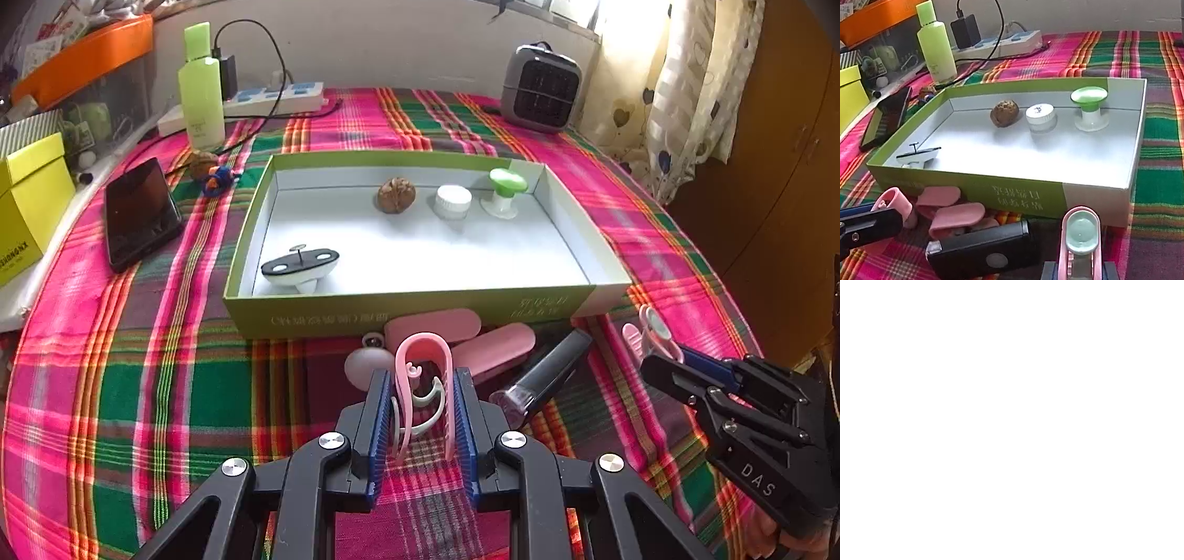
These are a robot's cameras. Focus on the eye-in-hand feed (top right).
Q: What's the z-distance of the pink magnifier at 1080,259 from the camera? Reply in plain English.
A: The pink magnifier at 1080,259 has a depth from the camera of 10.5 centimetres.
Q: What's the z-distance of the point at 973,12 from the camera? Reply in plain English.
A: The point at 973,12 has a depth from the camera of 70.7 centimetres.
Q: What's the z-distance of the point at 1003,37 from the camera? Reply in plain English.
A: The point at 1003,37 has a depth from the camera of 56.3 centimetres.
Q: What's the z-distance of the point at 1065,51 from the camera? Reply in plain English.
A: The point at 1065,51 has a depth from the camera of 47.2 centimetres.
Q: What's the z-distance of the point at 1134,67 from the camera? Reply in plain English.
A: The point at 1134,67 has a depth from the camera of 35.2 centimetres.
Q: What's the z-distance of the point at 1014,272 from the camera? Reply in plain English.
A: The point at 1014,272 has a depth from the camera of 15.9 centimetres.
